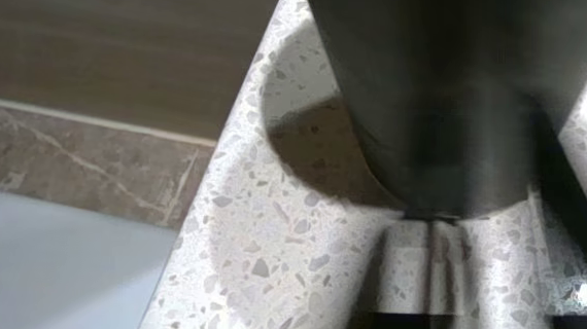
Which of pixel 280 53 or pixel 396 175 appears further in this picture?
pixel 280 53

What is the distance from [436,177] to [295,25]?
9.4cm

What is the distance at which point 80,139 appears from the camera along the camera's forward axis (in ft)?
1.906

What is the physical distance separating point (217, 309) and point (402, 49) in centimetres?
11.1

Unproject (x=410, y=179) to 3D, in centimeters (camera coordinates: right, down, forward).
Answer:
(3.1, 0.4, 17.2)

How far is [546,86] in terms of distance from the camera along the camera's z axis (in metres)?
0.112

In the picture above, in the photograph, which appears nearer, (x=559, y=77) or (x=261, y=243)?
(x=559, y=77)

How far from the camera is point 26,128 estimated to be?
59.4cm

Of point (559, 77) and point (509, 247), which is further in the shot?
point (509, 247)

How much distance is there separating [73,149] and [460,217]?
448 mm

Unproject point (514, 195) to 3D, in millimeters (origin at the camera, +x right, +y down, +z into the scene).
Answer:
(60, 9, 174)

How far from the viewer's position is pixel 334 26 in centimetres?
11.7

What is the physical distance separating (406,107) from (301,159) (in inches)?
3.29

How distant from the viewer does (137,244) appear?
47.7 centimetres

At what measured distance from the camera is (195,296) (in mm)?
195

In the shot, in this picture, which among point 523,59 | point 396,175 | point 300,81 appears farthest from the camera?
point 300,81

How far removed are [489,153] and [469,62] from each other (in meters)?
0.042

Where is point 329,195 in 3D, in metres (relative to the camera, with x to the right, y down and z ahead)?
(0.011, 0.009, 0.202)

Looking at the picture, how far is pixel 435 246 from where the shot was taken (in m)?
0.188

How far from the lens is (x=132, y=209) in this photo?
54.4 cm

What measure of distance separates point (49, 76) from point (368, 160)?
0.403 meters

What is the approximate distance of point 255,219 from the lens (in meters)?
0.203

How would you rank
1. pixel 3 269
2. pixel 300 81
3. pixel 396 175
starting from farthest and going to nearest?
pixel 3 269 → pixel 300 81 → pixel 396 175
